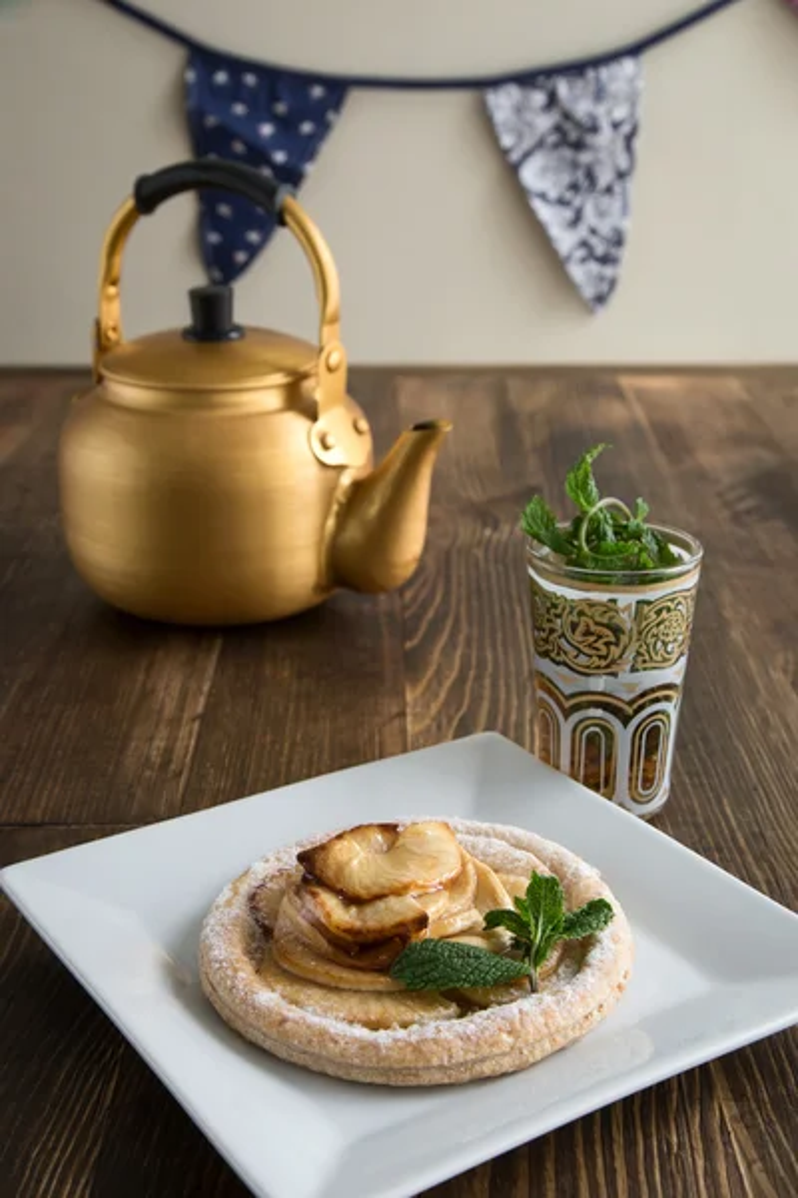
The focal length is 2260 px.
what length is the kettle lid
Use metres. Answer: Approx. 0.093 meters.
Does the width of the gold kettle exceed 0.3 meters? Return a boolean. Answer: False
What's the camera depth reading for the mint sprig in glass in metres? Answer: Approx. 0.803 meters.
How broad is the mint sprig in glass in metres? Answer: Approx. 0.056 meters.
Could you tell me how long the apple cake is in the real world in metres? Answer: Approx. 0.129 meters.
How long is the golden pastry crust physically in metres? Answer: Approx. 0.123 meters.
